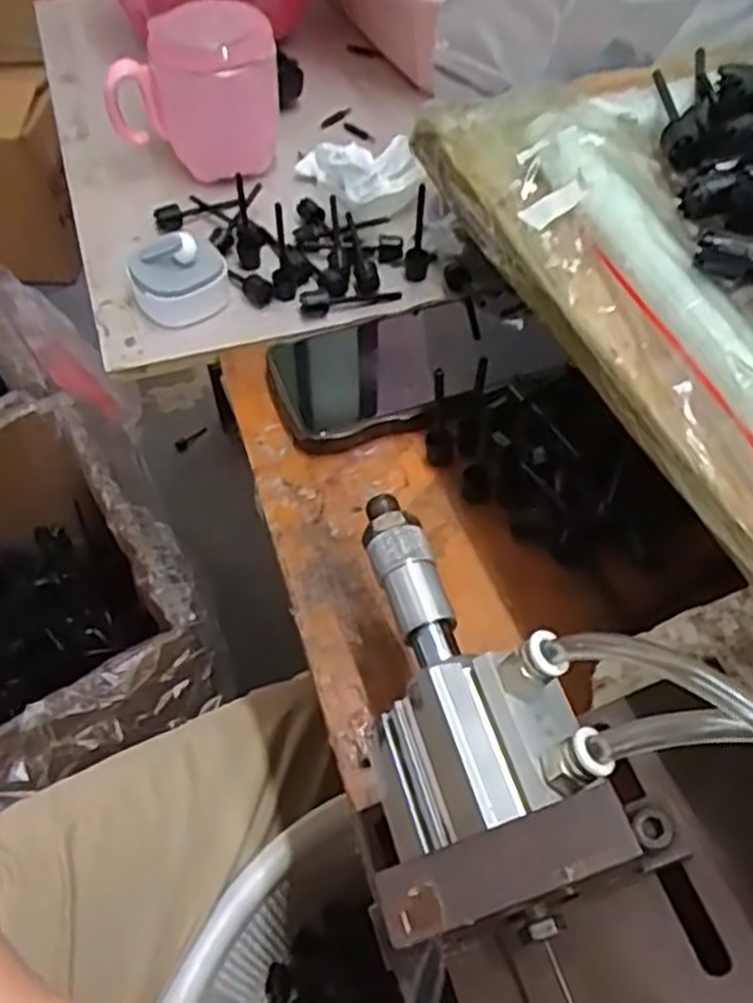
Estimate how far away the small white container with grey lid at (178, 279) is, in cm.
47.1
